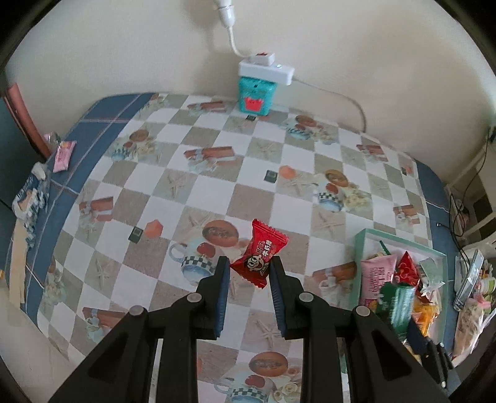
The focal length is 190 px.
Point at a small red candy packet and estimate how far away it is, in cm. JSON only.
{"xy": [259, 254], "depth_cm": 12.4}
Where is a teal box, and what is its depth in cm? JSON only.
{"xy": [255, 96], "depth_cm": 35.4}
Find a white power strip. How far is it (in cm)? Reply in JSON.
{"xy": [265, 69], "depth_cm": 30.2}
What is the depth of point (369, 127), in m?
0.409
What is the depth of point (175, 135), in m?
0.356
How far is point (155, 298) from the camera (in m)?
0.221
